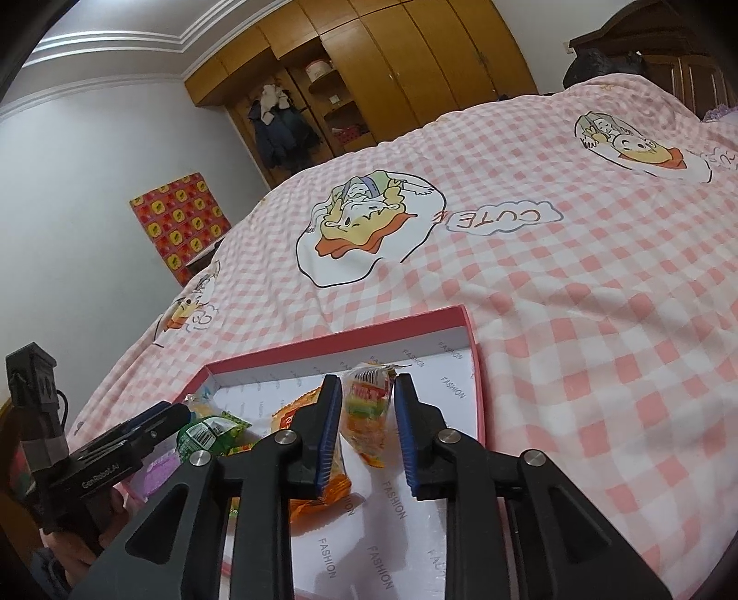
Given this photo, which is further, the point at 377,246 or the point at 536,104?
the point at 536,104

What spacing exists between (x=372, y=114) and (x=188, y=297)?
220.3 cm

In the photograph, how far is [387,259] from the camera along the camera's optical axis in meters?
0.32

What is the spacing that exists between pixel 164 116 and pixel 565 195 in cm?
304.6

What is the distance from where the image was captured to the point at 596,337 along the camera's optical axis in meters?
0.13

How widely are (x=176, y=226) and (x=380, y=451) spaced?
234.0 cm

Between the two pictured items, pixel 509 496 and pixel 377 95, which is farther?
pixel 377 95

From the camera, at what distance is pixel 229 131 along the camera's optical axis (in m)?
2.52

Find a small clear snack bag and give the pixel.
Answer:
(369, 406)

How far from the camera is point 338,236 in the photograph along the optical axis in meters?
0.44

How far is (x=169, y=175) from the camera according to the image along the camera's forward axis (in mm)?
1715

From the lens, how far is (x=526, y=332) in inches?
6.21

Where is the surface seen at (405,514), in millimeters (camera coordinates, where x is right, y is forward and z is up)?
(16, 103, -92)

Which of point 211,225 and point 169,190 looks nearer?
point 169,190

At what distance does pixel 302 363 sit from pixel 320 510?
13.4 centimetres

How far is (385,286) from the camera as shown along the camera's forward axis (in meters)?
0.29

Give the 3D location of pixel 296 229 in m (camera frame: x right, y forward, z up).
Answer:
(-0.146, 0.536, 0.160)

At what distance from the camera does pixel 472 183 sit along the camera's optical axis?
409mm
